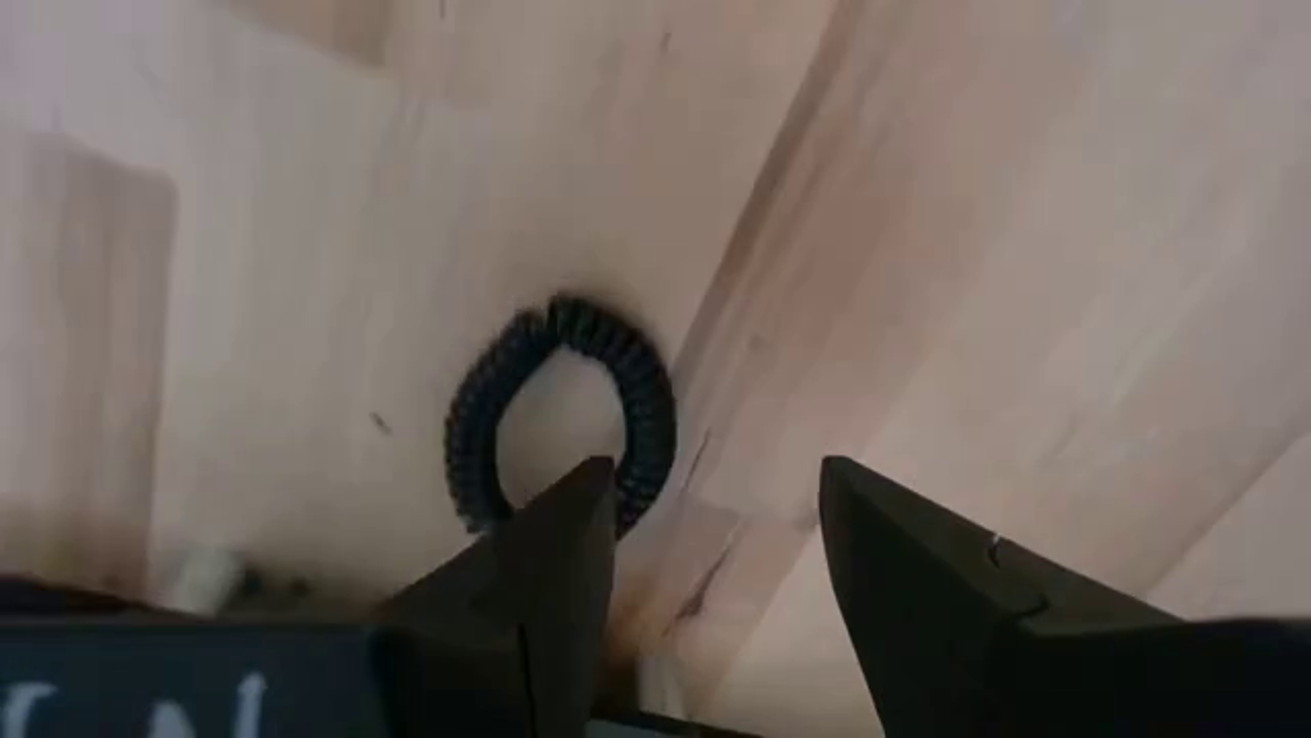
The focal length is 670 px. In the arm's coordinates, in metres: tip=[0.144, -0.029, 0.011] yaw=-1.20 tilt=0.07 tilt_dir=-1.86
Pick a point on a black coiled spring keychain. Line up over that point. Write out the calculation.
Black coiled spring keychain: at (558, 411)
Going straight down, the gripper lands at: (699, 400)
Gap right in the picture ≈ -0.030 m
Gap up in the picture ≈ -0.001 m
Picture right, in the arm's axes = (cos(yaw), sin(yaw)) = (cos(-1.20), sin(-1.20)) = (0.362, -0.932)
Picture up, in the arm's axes = (-sin(yaw), cos(yaw)) = (0.932, 0.362)
Move = gap right * picture right + gap up * picture up = -0.030 * (0.362, -0.932) + (-0.001) * (0.932, 0.362) = (-0.012, 0.028) m
Target = tip + move = (0.144, -0.029) + (-0.012, 0.028) = (0.132, -0.001) m
Distance to move = sqrt((-0.012)^2 + 0.028^2) = 0.030 m
Already lined up (within 0.02 m)? 0.030 >= 0.02, so no
